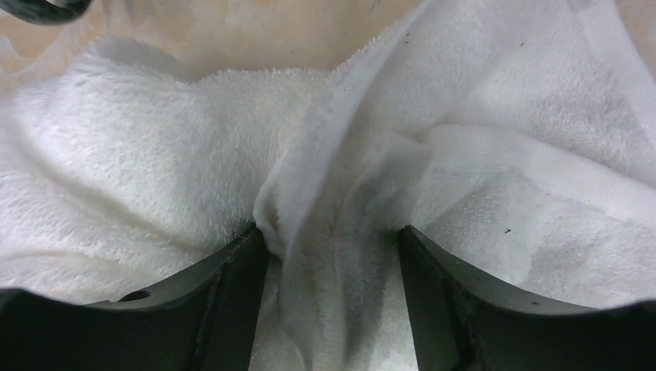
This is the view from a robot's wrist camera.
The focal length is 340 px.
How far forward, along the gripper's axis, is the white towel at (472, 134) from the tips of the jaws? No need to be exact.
~3 cm.
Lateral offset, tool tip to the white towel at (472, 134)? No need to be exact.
6 cm right.
